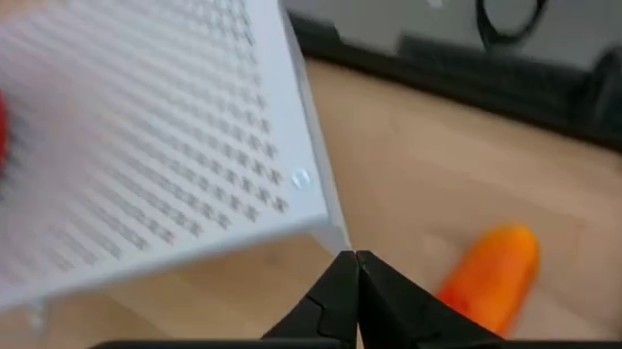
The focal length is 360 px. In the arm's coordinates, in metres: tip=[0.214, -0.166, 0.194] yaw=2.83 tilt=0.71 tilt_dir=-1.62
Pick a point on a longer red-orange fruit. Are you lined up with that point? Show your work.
Longer red-orange fruit: at (489, 283)
Going straight down, the gripper lands at: (384, 301)
Offset right in the image ≈ 0.073 m
Offset up in the image ≈ 0.010 m
Image right, in the arm's axes = (cos(yaw), sin(yaw)) = (cos(2.83), sin(2.83)) = (-0.952, 0.307)
Image up, in the arm's axes = (-sin(yaw), cos(yaw)) = (-0.307, -0.952)
Move = offset right × image right + offset up × image up = 0.073 × (-0.952, 0.307) + 0.010 × (-0.307, -0.952) = (-0.073, 0.013) m
Goal = tip + move = (0.214, -0.166) + (-0.073, 0.013) = (0.141, -0.153) m
Distance to move = √((-0.073)² + 0.013²) = 0.074 m
Lined up (within 0.02 m)? 0.074 ≥ 0.02, so no
